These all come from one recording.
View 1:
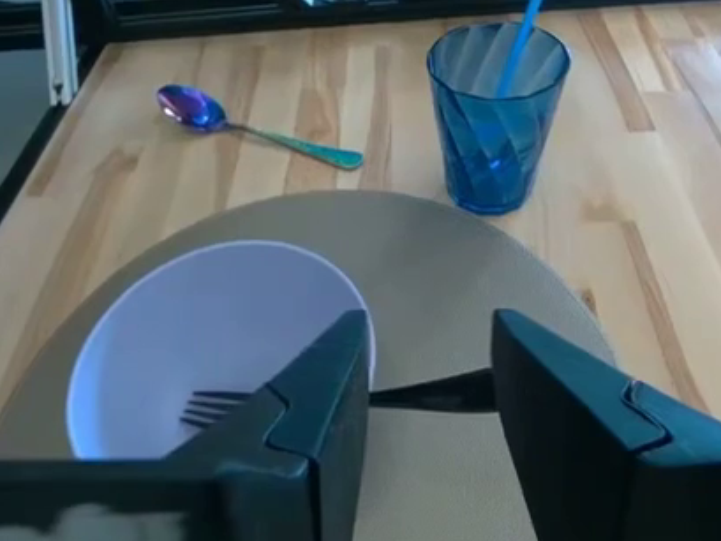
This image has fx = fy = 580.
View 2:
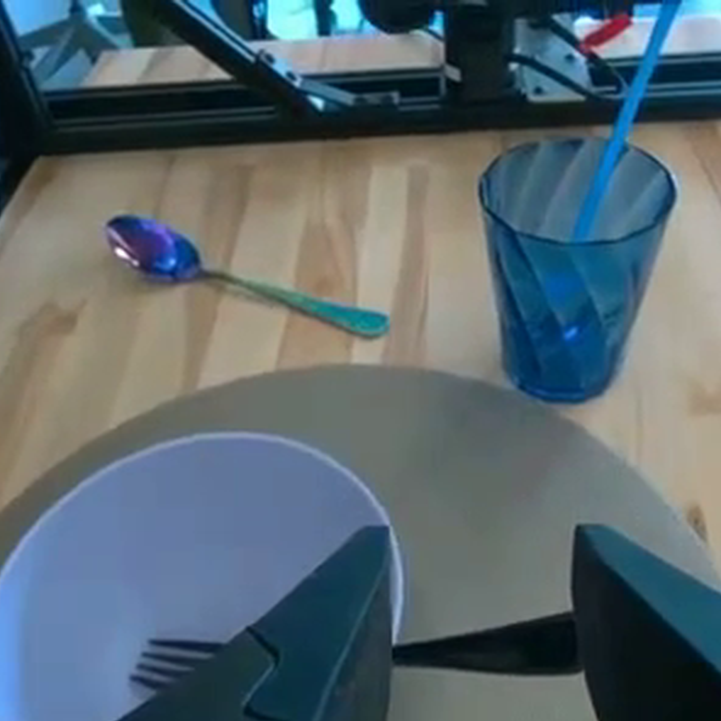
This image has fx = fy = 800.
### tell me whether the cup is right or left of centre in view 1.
right

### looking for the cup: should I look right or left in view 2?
right

